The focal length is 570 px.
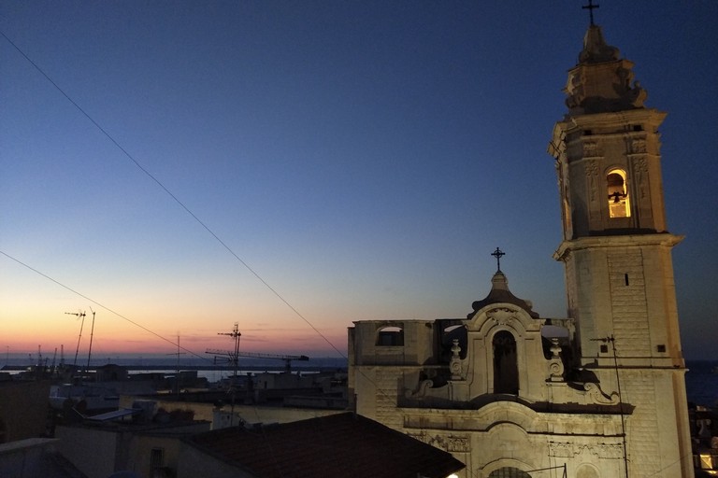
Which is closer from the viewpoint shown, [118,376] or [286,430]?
[286,430]

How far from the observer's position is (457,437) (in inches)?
1029

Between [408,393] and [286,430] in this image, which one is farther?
[408,393]

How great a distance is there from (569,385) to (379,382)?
893 centimetres

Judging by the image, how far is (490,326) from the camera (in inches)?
1062

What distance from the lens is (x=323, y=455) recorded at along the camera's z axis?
16.7 metres

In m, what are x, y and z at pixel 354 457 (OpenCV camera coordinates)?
(-0.13, 6.75, 17.44)

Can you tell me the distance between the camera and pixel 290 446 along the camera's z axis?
53.6 feet

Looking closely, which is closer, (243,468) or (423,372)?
(243,468)

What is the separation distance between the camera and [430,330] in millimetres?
28922

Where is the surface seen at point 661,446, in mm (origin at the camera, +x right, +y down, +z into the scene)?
(13068, 8988, 24484)

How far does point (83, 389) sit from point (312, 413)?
2892 cm

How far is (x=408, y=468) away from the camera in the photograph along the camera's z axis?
18.5 m

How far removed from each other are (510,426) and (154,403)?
649 inches

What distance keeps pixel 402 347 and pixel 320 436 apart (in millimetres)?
10851

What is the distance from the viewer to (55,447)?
19.2m

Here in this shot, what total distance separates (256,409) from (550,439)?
14685mm

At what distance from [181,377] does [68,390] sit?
69.2 ft

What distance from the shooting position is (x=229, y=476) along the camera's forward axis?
1363 centimetres

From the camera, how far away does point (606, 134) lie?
28.0 metres

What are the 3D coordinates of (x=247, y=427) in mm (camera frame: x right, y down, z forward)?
(-3266, 5506, 16562)

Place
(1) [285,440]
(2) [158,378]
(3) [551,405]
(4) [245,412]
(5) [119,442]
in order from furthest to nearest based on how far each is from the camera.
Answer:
(2) [158,378] → (4) [245,412] → (3) [551,405] → (5) [119,442] → (1) [285,440]

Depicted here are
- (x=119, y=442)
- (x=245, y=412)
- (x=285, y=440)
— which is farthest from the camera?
(x=245, y=412)
